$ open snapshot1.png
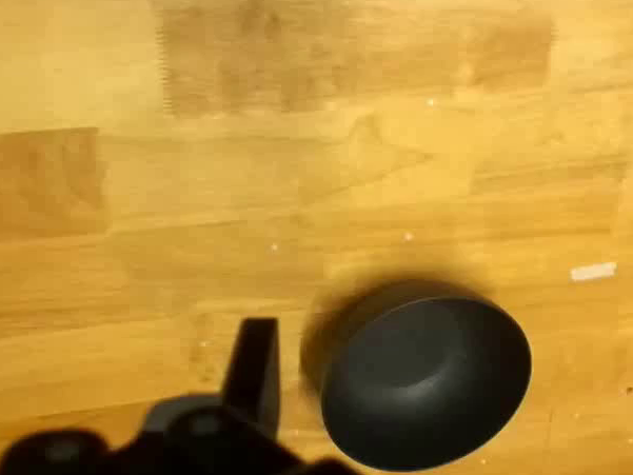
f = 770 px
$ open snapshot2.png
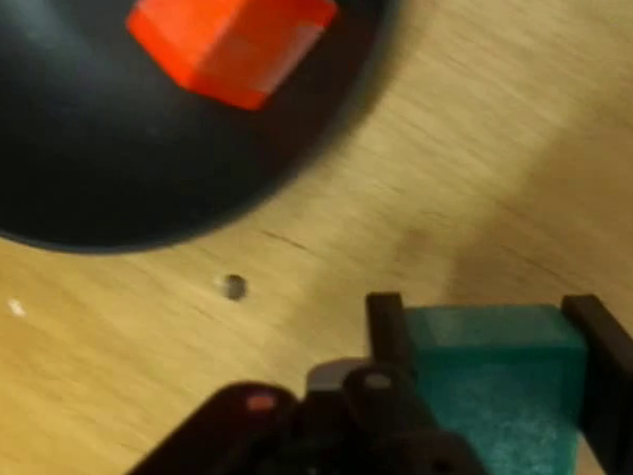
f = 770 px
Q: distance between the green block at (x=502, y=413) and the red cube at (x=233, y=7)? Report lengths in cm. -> 12.2 centimeters
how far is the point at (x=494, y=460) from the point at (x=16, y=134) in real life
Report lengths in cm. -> 17.6 centimeters
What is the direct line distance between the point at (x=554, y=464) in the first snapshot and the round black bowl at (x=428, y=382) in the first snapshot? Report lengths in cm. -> 17.8 centimeters
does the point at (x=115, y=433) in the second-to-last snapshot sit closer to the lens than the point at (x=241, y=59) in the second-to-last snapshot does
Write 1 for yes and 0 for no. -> 0
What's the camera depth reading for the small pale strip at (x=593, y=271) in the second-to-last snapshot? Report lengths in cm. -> 63.1 centimeters
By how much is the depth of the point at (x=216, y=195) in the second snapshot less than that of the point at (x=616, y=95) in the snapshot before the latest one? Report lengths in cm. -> 35.3 centimeters
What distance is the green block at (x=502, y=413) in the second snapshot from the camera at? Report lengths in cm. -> 14.9 centimeters
